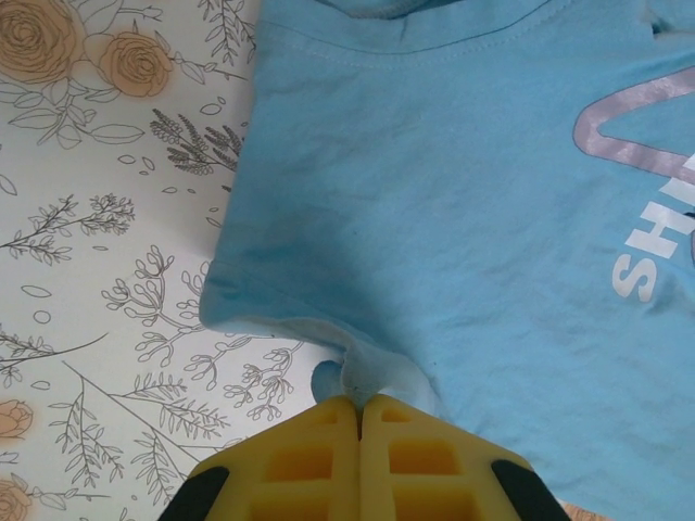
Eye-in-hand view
the depth at the spot at 258,267? In cm, please. Round it.
20 cm.
What depth does the camera see the spot at 333,239 at? In cm, please. Round it.
20 cm.
Could you estimate how far the spot at 569,308 is from the camera? In cm, please. Round it.
24 cm.
How far into the scene is the spot at 645,249, counting from the camera? In cm, please. Round it.
24 cm.
